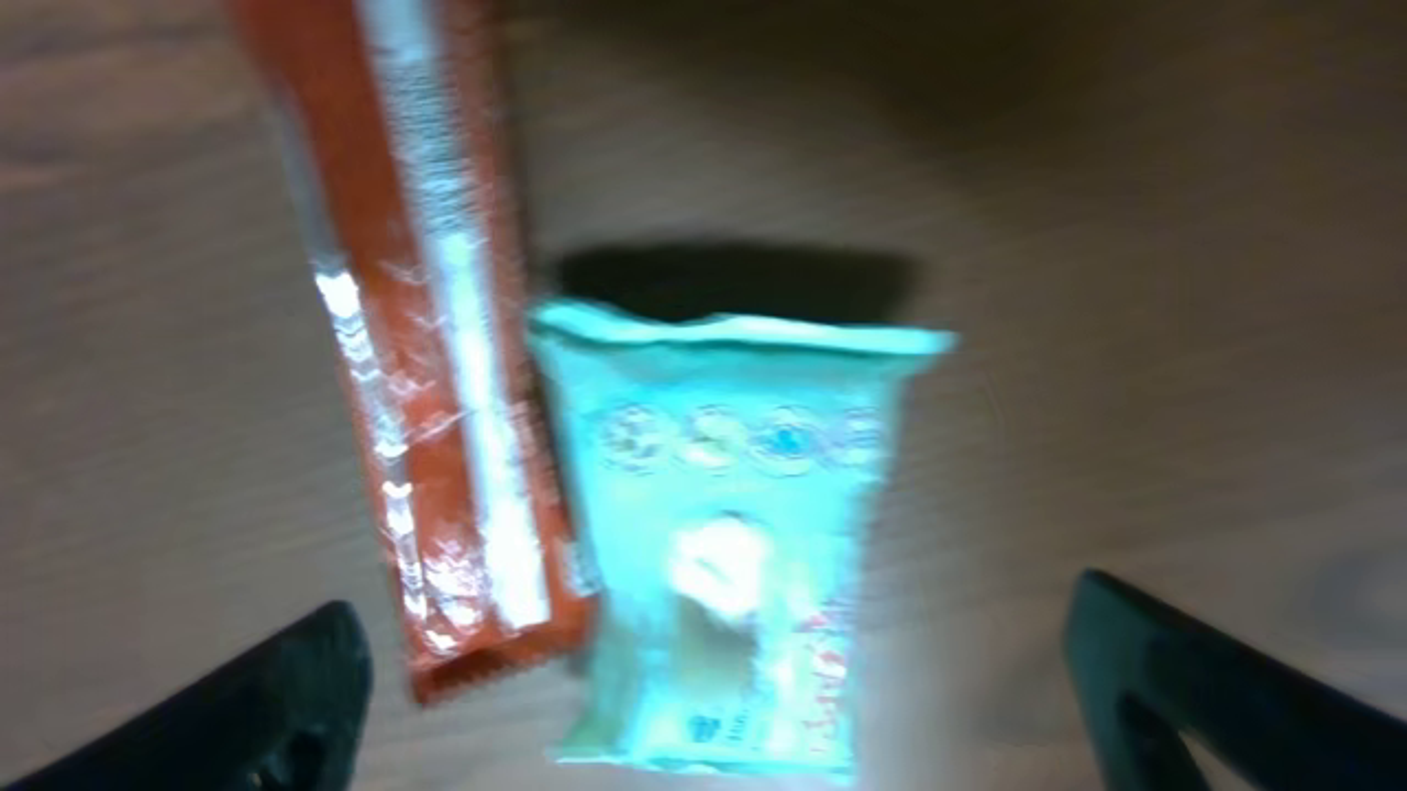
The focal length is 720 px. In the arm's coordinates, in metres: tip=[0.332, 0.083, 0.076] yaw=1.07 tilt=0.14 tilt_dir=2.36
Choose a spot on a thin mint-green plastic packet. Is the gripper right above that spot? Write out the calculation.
Thin mint-green plastic packet: at (726, 414)
Spot straight below the gripper: (688, 494)
Gap right in the image ≈ 0.007 m
Gap up in the image ≈ 0.015 m
Image right, in the arm's axes = (cos(yaw), sin(yaw)) = (cos(1.07), sin(1.07)) = (0.480, 0.877)
Image up, in the arm's axes = (-sin(yaw), cos(yaw)) = (-0.877, 0.480)
Move = gap right × image right + gap up × image up = 0.007 × (0.480, 0.877) + 0.015 × (-0.877, 0.480) = (-0.010, 0.013) m
Goal = tip + move = (0.332, 0.083) + (-0.010, 0.013) = (0.322, 0.096) m
Distance to move = √((-0.010)² + 0.013²) = 0.016 m
Lined up (within 0.02 m)? 0.016 < 0.02, so yes
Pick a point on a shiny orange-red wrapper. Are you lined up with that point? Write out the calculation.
Shiny orange-red wrapper: at (374, 64)
Spot straight below the gripper: (688, 494)
Gap right in the image ≈ -0.056 m
Gap up in the image ≈ 0.080 m
Image right, in the arm's axes = (cos(yaw), sin(yaw)) = (cos(1.07), sin(1.07)) = (0.480, 0.877)
Image up, in the arm's axes = (-sin(yaw), cos(yaw)) = (-0.877, 0.480)
Move = gap right × image right + gap up × image up = -0.056 × (0.480, 0.877) + 0.080 × (-0.877, 0.480) = (-0.097, -0.011) m
Goal = tip + move = (0.332, 0.083) + (-0.097, -0.011) = (0.235, 0.072) m
Distance to move = √((-0.097)² + (-0.011)²) = 0.098 m
Lined up (within 0.02 m)? 0.098 ≥ 0.02, so no
